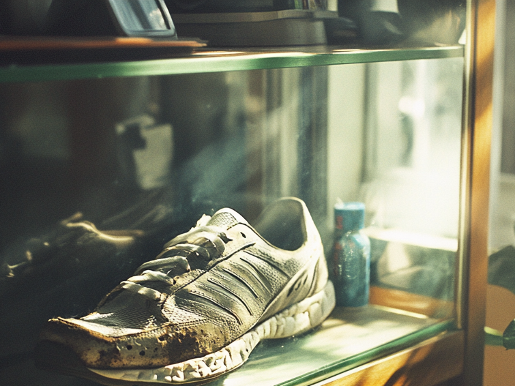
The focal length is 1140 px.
Query: the worn white sneaker vs the cabinet top shelf near 89,60, which is further away
Result: Between the worn white sneaker and the cabinet top shelf near 89,60, the more distant from the lens is the worn white sneaker.
Query: How long is the worn white sneaker please?
Result: In real life, the worn white sneaker is about 10.6 in long.
Query: Depth to the rubber outsole, please.
Result: The depth of the rubber outsole is 39.7 in.
